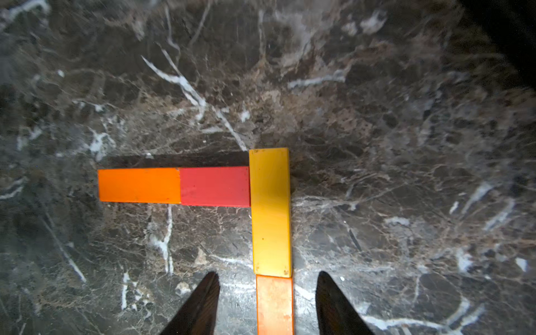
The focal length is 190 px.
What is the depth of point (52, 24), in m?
0.197
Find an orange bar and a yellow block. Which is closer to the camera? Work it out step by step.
Orange bar: at (125, 185), depth ≈ 17.0 cm
Yellow block: at (268, 161), depth ≈ 14.0 cm
Depths: 14.0 < 17.0
Answer: yellow block
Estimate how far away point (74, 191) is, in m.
0.204
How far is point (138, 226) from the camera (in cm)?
18.7
